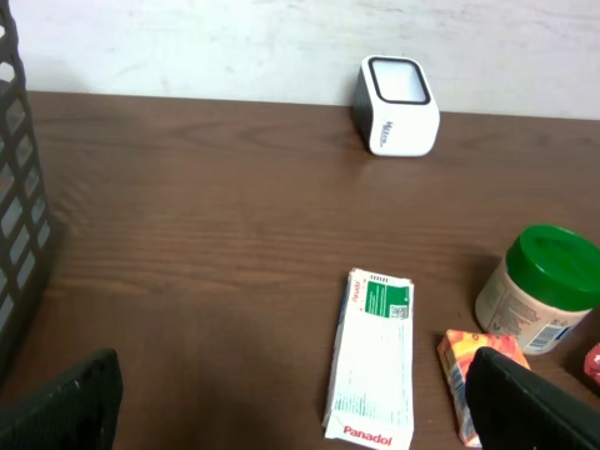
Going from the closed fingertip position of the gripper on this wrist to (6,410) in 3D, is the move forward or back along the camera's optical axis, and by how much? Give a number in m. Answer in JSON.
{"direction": "back", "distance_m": 0.031}

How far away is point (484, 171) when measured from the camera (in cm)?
53.0

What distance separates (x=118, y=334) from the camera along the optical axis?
29.3cm

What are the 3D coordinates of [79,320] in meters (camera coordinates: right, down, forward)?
(-0.164, 0.071, 0.298)

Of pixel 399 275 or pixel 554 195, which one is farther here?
pixel 554 195

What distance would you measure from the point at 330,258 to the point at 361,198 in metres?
0.106

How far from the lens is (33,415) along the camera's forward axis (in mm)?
65

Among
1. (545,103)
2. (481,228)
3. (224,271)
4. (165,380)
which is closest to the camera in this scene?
(165,380)

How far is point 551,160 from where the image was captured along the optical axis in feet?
1.892

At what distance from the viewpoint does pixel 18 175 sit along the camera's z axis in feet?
0.782

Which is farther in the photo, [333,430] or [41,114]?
[41,114]

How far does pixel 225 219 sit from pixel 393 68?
31.2 centimetres

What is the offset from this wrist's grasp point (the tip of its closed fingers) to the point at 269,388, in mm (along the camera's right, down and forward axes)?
(-19, 78, 182)

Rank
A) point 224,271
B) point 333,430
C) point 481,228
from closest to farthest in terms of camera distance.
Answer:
point 333,430 < point 224,271 < point 481,228

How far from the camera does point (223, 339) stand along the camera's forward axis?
0.988 ft

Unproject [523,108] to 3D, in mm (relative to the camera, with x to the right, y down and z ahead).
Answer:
(371, -194, 676)

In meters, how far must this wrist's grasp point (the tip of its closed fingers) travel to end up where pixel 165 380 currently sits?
0.210

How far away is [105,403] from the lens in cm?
8.8

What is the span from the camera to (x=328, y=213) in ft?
1.400

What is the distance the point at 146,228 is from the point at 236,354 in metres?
0.158

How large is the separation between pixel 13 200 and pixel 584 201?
23.21 inches

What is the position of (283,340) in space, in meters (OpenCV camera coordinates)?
(-0.013, 0.087, 0.306)

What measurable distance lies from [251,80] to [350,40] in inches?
5.90

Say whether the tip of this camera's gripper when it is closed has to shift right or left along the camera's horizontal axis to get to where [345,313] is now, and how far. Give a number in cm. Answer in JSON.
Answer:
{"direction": "right", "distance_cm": 3.6}

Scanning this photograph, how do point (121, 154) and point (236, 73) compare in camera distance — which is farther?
point (236, 73)

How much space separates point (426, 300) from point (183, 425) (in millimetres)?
218

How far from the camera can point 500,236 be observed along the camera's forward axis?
432 mm
